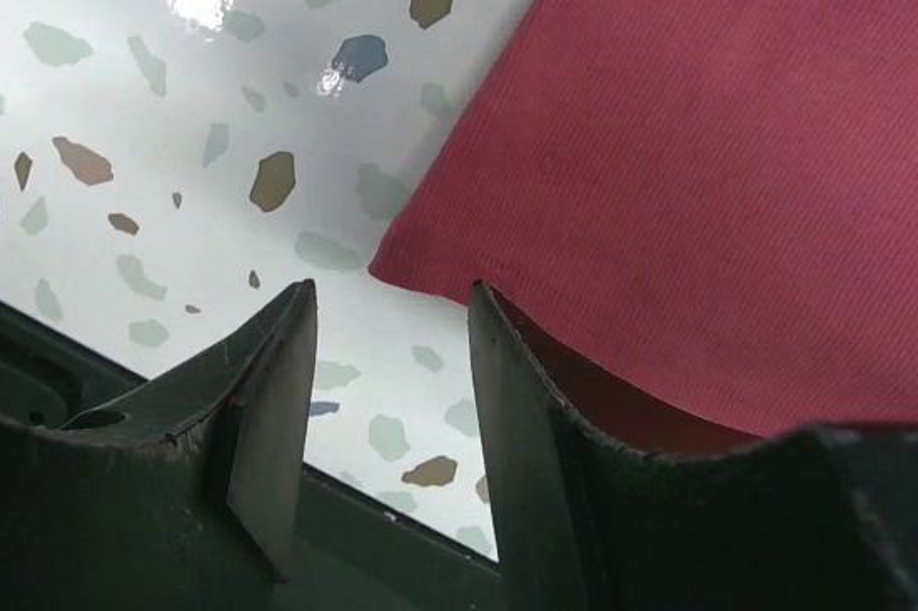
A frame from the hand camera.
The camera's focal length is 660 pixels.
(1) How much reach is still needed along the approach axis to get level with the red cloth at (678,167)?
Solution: ~4.3cm
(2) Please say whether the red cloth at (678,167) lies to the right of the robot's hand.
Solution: yes
